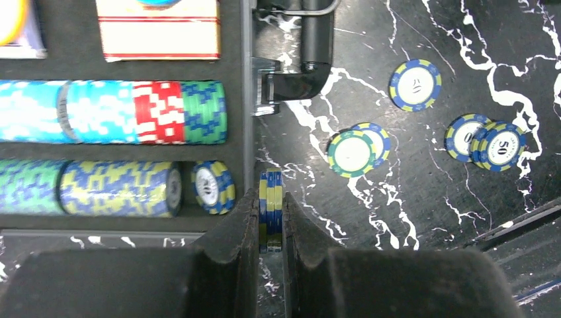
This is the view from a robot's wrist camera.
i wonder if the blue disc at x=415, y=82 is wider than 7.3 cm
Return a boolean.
false

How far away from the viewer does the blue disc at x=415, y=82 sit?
The blue disc at x=415, y=82 sits about 22.2 cm away.

